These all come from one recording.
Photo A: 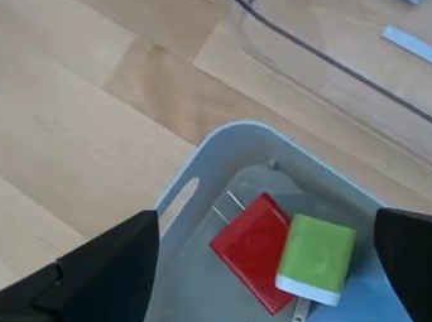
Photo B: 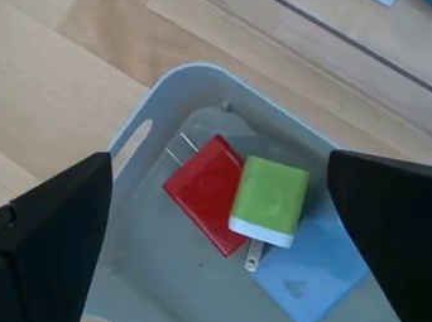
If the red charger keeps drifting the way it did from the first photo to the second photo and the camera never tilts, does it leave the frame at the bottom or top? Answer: top
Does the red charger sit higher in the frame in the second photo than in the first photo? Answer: yes
